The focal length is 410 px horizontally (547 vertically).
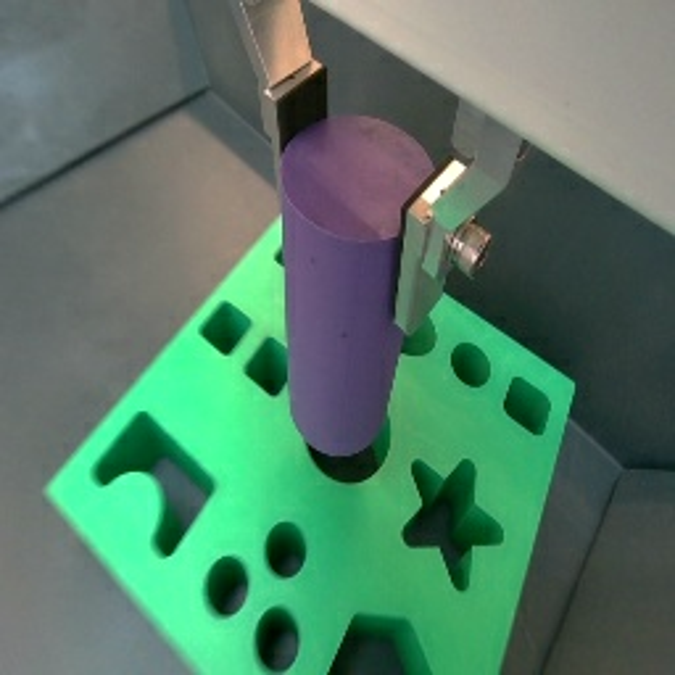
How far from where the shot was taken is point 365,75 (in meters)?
0.345

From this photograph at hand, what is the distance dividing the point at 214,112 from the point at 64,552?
36.5 cm

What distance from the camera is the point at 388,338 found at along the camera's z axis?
0.148 m

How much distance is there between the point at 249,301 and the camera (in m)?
0.283

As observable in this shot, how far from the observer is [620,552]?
25.2 centimetres

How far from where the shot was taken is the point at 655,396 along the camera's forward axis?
26.8 centimetres

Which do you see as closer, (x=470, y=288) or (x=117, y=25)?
(x=470, y=288)

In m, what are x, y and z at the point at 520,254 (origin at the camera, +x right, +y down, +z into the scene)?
(0.140, -0.046, 0.301)

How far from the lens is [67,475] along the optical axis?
0.222 metres

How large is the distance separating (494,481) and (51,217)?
409mm

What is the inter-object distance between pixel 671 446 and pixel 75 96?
1.836 ft

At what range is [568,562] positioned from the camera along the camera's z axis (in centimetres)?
26.6

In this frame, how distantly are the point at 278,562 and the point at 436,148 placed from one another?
0.836 ft

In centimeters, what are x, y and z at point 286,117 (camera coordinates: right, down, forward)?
(-1.4, -5.5, 13.5)

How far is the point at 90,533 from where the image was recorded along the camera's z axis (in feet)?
0.685

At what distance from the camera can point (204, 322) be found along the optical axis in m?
0.274

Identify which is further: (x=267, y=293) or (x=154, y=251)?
(x=154, y=251)

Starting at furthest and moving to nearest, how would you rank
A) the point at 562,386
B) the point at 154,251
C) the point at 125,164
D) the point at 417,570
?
1. the point at 125,164
2. the point at 154,251
3. the point at 562,386
4. the point at 417,570

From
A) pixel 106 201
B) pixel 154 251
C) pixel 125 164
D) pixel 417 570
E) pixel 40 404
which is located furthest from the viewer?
pixel 125 164

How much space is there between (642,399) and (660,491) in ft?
0.148

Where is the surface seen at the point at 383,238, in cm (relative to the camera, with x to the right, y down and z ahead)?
(1.5, -2.1, 11.8)

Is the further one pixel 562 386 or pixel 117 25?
pixel 117 25

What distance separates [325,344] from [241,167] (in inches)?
12.73
